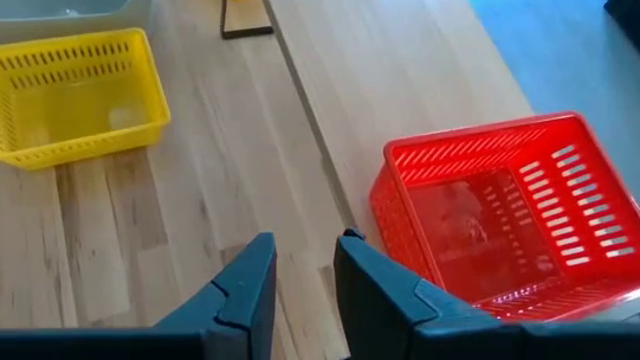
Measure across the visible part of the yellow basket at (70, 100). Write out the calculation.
Physical size ~ 12.0 cm
Opposite edges: (63, 38), (79, 159)
Size in the image = sqrt((79 - 63)**2 + (159 - 38)**2) = 122 px
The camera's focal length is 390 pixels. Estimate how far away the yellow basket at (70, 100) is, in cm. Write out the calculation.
Distance from the camera = focal length * physical size / size in the image = 390 * 12.0 / 122 = 38.4 cm
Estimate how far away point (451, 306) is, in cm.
6.6
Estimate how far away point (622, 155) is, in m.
1.684
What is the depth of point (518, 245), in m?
0.276
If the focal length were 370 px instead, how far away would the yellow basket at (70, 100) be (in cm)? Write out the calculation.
Distance from the camera = focal length * physical size / size in the image = 370 * 12.0 / 122 = 36.4 cm
